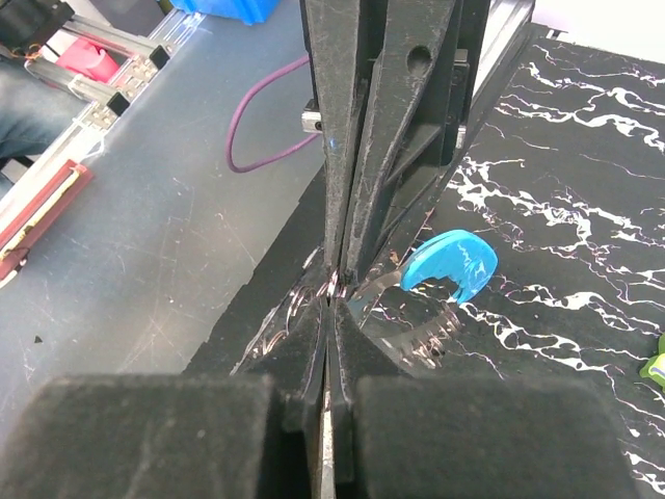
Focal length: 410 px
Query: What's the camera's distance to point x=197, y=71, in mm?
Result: Estimated at 672 millimetres.
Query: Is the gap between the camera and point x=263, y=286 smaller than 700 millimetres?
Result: yes
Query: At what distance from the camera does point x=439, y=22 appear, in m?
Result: Roughly 0.127 metres.
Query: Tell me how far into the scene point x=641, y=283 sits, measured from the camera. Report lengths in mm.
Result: The depth is 395 millimetres.
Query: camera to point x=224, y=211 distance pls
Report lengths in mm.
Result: That's 545 millimetres.
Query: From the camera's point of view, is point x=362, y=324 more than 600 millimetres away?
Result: no
